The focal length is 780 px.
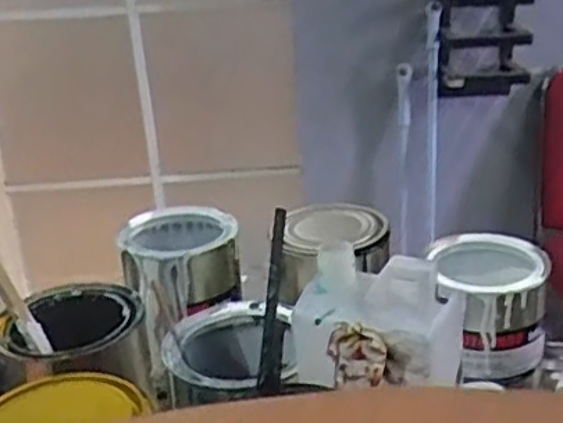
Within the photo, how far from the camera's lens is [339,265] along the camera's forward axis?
18.57 inches

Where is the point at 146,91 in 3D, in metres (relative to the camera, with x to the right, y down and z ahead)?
(-0.349, -0.312, 2.035)

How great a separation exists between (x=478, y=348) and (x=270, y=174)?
1.37 metres

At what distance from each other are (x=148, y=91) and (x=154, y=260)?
4.716ft

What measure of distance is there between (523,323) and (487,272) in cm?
9.4

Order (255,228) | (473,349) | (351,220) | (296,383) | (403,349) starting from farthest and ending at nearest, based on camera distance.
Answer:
(255,228) → (351,220) → (473,349) → (296,383) → (403,349)

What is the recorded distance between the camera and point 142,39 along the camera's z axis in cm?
193.0

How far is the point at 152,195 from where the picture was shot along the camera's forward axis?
6.674 ft

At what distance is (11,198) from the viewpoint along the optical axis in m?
2.05

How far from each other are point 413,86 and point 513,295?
1.27m

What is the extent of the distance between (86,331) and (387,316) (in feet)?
0.88

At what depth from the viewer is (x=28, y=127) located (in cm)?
215.0

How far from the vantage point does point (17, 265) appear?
2161 millimetres

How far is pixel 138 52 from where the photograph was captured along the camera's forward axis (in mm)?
1954

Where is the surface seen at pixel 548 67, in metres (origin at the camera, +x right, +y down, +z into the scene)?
(0.758, -0.409, 2.186)

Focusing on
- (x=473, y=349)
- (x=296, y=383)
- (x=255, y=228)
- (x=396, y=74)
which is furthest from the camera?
(x=255, y=228)

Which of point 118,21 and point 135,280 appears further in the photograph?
point 118,21

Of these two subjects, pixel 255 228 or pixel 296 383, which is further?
pixel 255 228

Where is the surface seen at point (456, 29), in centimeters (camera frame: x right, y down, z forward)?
(38.1, -39.5, 168.3)

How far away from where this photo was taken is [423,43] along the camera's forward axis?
1.76 meters

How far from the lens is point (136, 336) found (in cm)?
59.6

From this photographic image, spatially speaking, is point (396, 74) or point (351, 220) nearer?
point (351, 220)

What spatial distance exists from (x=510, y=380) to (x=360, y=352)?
0.28 metres
